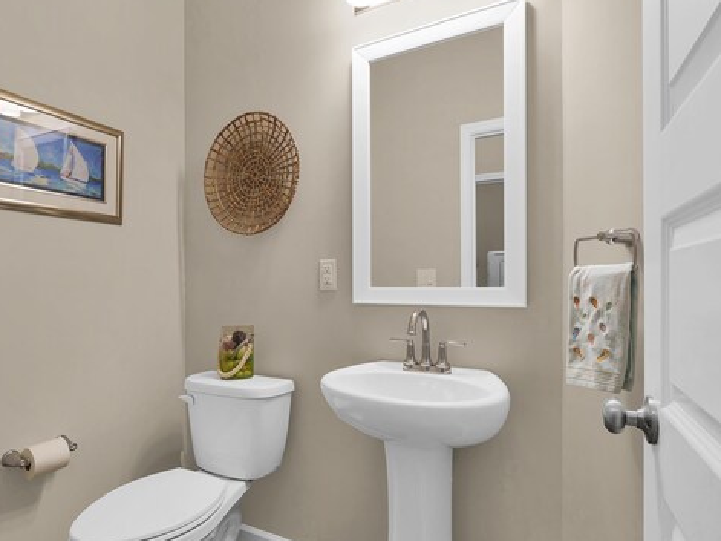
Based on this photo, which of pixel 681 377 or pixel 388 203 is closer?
pixel 681 377

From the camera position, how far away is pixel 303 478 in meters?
1.77

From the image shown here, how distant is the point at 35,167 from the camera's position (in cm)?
153

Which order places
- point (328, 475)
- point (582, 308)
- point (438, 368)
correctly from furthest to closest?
point (328, 475)
point (438, 368)
point (582, 308)

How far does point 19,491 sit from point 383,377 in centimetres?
127

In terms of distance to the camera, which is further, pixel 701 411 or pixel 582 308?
pixel 582 308

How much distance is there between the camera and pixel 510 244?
144 centimetres

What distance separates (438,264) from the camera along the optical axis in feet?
5.17

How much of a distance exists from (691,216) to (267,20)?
184 cm

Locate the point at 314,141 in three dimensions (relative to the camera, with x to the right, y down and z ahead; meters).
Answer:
(-0.19, -0.50, 1.79)

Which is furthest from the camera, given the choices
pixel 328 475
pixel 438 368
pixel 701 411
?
pixel 328 475

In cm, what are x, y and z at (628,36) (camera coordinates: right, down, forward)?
(66, -58, 121)

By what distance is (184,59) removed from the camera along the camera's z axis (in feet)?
6.95

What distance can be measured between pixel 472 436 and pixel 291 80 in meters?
1.48

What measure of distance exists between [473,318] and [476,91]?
2.40ft

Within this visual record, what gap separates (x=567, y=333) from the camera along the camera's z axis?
130 cm

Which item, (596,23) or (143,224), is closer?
(596,23)

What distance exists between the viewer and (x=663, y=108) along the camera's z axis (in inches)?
25.3

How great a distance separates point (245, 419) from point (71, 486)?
0.68 meters

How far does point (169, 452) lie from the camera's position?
1.98 m

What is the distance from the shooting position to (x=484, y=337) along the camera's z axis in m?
1.47

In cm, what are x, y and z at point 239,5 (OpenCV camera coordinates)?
(-53, -114, 198)

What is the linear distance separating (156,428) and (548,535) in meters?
1.55
